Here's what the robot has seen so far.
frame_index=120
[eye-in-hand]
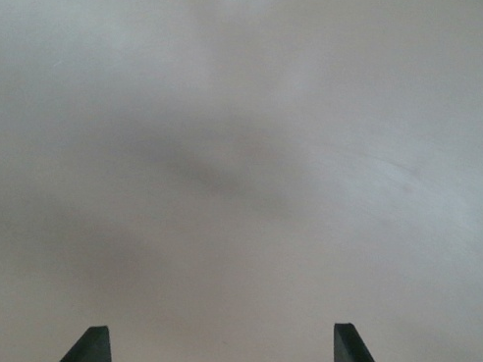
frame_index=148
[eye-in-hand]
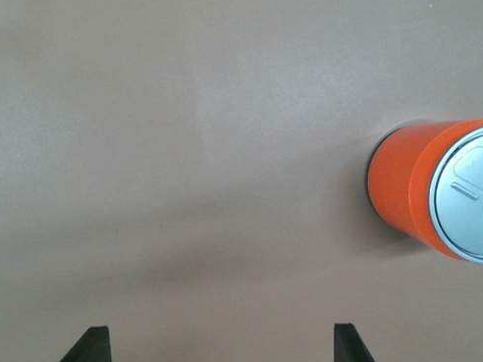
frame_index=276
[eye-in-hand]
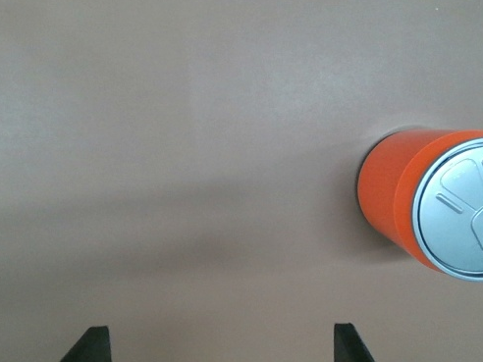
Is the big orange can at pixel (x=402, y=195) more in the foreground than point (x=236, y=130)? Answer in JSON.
{"estimate": true}

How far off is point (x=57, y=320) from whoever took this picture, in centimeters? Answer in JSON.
{"estimate_cm": 67.3}

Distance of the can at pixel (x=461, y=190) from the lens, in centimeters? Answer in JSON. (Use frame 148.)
{"estimate_cm": 43.1}

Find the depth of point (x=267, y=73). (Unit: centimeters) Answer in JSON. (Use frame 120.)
{"estimate_cm": 45.1}

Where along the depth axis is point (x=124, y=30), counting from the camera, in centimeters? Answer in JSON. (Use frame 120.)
{"estimate_cm": 47.1}

